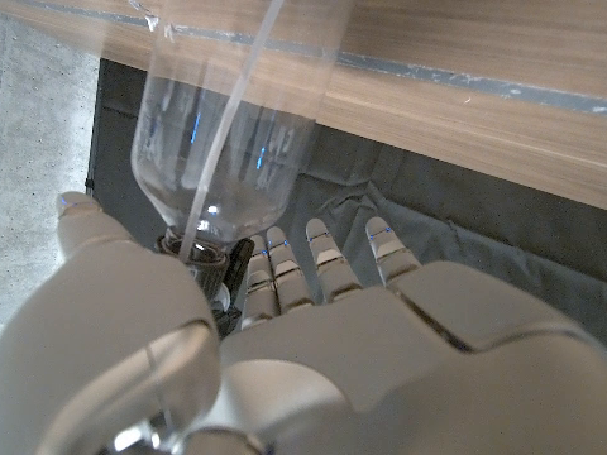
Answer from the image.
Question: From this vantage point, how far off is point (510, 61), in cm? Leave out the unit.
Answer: 15.6

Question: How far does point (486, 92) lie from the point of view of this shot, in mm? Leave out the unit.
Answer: 195

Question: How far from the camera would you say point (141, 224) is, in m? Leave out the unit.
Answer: 0.713

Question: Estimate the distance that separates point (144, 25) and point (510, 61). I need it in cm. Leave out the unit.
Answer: 33.5

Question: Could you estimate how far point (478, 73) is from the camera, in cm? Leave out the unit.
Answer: 17.7

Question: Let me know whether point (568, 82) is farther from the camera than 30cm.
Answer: No.

